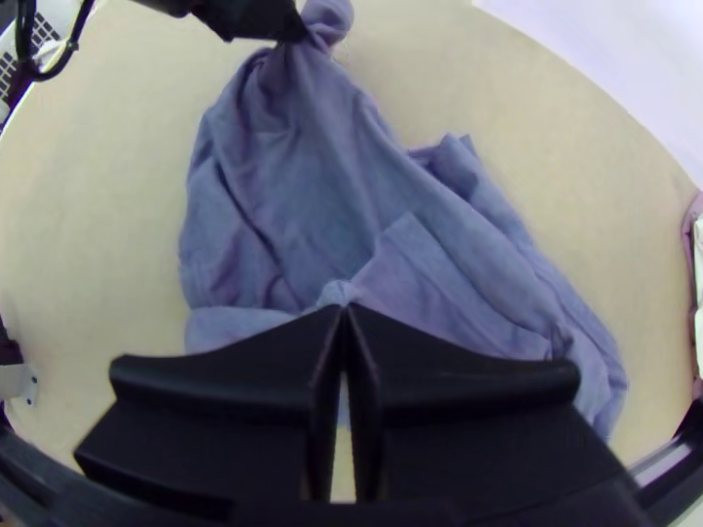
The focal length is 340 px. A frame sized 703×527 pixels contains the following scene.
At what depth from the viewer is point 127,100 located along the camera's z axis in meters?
0.273

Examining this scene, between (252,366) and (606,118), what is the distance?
450 mm

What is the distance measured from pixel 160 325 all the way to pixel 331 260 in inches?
6.31

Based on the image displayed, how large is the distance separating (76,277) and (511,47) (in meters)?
0.536

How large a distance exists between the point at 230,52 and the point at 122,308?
278 mm

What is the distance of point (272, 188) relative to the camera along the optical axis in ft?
0.789

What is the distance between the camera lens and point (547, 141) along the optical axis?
0.285 metres

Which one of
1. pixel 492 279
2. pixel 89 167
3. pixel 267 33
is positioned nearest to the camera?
pixel 267 33

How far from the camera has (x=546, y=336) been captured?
22.6 centimetres

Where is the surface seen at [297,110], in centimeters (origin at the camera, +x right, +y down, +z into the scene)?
(-4.1, -11.4, 23.1)

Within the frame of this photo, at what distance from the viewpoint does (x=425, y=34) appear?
0.293 m

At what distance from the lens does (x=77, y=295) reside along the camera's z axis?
9.81 inches

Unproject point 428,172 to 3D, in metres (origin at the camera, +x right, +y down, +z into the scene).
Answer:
(0.059, -0.069, 0.244)

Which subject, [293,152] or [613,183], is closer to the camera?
[293,152]

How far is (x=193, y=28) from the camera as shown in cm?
28.6

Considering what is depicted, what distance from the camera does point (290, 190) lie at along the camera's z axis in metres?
0.240

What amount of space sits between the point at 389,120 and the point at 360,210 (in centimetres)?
10.6

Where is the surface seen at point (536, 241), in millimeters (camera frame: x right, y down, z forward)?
(168, -16, 272)

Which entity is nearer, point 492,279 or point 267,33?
point 267,33

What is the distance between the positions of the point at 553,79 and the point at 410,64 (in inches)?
7.05

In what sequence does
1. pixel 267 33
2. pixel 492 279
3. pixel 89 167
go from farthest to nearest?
pixel 89 167 > pixel 492 279 > pixel 267 33

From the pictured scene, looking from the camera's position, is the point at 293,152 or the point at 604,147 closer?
the point at 293,152

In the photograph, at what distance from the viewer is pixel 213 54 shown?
11.09 inches
